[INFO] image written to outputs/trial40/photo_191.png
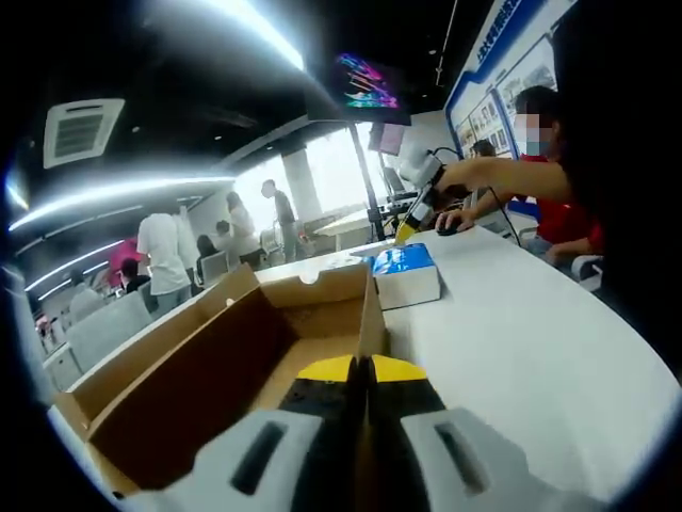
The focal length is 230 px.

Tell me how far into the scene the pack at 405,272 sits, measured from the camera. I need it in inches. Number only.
12.4
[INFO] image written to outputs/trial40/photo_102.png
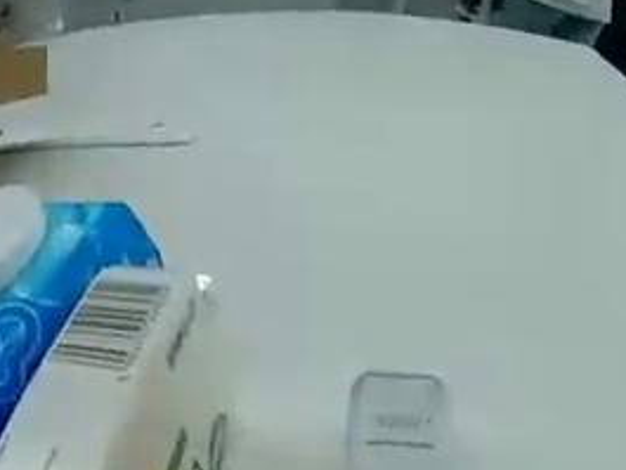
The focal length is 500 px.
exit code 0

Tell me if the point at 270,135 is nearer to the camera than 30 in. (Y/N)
Y
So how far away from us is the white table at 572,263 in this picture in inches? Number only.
9.5
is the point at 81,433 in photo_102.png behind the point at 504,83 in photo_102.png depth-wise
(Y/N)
N
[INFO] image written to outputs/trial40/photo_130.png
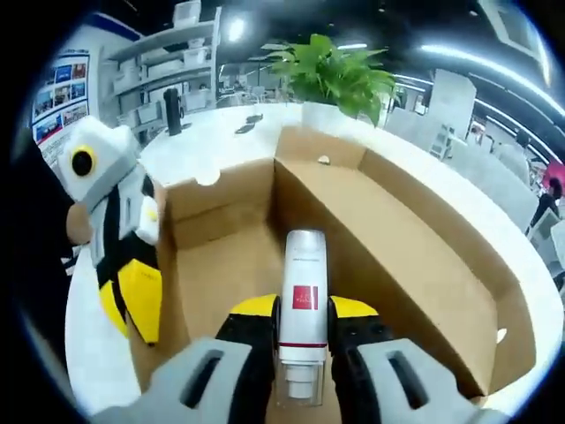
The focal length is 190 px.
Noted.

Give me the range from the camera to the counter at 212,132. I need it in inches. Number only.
25.1
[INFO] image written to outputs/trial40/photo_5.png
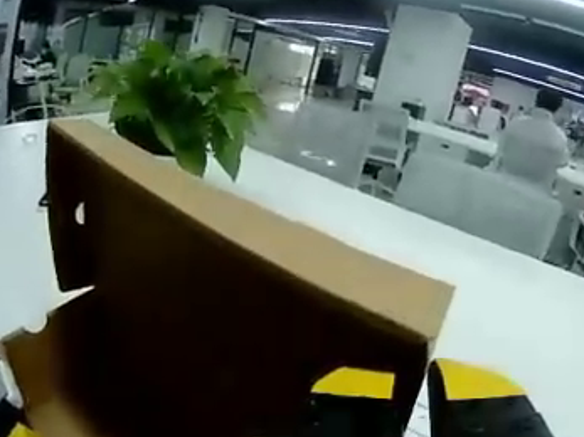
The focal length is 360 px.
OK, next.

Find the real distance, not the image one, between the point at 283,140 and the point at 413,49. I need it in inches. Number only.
140.7
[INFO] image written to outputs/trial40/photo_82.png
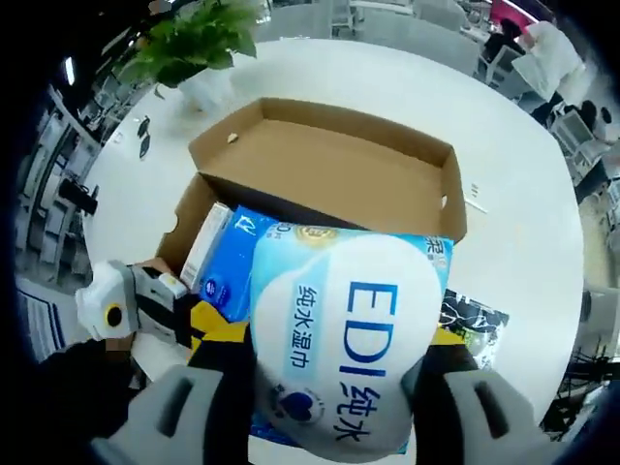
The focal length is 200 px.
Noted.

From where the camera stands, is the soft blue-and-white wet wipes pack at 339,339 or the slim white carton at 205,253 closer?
soft blue-and-white wet wipes pack
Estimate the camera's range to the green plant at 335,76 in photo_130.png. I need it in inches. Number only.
14.6
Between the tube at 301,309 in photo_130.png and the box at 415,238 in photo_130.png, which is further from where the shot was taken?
box
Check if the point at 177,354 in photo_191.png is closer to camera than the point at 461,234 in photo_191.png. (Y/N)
Y
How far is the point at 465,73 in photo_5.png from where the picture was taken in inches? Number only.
167.0
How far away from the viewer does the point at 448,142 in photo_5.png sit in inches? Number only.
113.9
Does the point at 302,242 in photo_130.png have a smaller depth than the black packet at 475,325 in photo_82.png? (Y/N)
Y
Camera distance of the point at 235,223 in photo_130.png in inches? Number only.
9.0
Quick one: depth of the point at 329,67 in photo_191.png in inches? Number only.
27.3
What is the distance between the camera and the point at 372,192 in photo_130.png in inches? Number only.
8.5
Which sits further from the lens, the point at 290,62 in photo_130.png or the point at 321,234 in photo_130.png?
point at 290,62 in photo_130.png
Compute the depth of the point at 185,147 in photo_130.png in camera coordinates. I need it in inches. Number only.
20.6
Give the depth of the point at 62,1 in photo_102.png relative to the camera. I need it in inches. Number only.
61.6
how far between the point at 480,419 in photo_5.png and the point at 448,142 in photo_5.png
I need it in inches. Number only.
126.5
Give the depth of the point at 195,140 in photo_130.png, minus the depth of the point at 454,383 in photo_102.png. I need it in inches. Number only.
15.2
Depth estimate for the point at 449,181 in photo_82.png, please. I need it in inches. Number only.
7.9
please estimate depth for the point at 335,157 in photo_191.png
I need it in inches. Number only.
169.4
